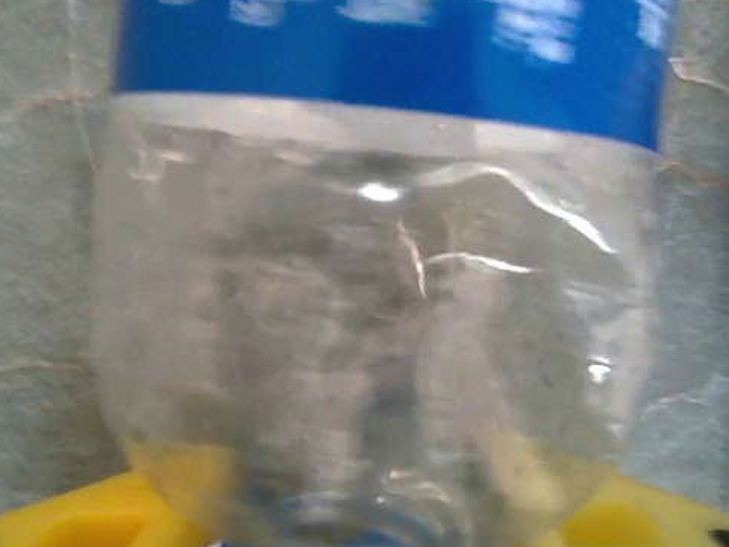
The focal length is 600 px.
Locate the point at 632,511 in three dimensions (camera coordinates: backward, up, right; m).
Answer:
(-0.071, -0.028, 0.031)

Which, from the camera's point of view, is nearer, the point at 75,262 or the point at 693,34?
the point at 75,262

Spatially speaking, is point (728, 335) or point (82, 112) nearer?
point (82, 112)

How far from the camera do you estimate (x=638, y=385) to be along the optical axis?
0.111 metres

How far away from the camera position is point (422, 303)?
0.207 feet

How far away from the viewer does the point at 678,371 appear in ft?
0.384

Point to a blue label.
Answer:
(387, 49)

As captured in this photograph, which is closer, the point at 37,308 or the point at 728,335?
the point at 37,308

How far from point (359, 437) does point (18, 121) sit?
6.4 centimetres

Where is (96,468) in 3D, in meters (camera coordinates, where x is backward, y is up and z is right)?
(-0.088, -0.029, -0.040)

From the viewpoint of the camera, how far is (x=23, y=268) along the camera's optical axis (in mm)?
83

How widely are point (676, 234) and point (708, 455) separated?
0.148 feet

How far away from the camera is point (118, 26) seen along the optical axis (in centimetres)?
8.2

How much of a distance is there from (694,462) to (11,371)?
123 mm

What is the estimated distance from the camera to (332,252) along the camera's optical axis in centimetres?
6.3

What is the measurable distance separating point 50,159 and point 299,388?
51 mm

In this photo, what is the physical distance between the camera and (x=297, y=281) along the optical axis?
0.206 ft

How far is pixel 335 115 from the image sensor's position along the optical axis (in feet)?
0.203
